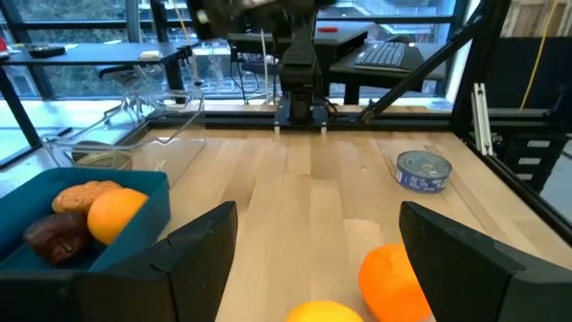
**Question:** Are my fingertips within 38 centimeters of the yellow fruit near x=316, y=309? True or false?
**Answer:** True.

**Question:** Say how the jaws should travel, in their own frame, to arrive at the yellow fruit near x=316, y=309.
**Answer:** 1.4 centimeters right, 15.1 centimeters down and 9.7 centimeters forward.

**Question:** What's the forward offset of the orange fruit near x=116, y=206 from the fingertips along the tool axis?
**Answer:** 21.2 centimeters.

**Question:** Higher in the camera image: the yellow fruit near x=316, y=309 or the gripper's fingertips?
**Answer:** The gripper's fingertips.

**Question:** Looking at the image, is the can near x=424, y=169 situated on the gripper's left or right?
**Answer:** Right.

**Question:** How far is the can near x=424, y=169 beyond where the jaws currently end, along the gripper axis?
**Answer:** 34.9 centimeters.

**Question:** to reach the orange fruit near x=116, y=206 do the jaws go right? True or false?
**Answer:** False.

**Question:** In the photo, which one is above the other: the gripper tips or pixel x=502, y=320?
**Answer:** The gripper tips.

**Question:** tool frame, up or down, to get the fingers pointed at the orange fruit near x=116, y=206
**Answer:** Down.

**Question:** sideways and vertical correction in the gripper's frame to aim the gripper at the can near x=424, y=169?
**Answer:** 21.3 centimeters right and 11.7 centimeters down.

